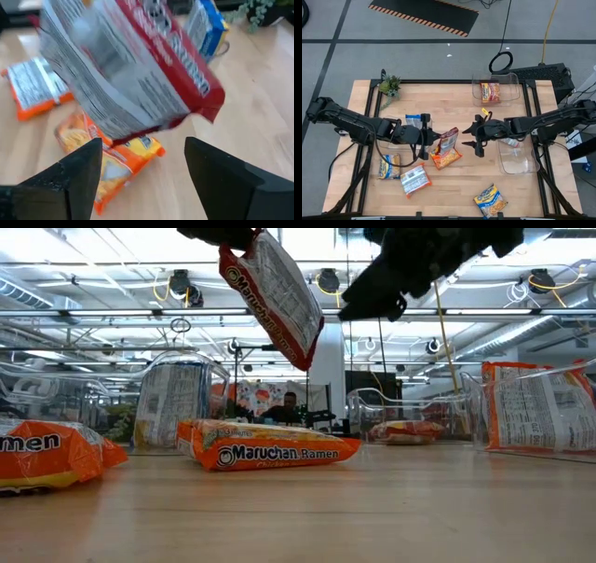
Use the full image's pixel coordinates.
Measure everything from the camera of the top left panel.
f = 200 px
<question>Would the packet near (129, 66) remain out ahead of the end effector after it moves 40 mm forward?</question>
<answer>No</answer>
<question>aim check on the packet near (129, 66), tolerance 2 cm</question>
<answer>No</answer>
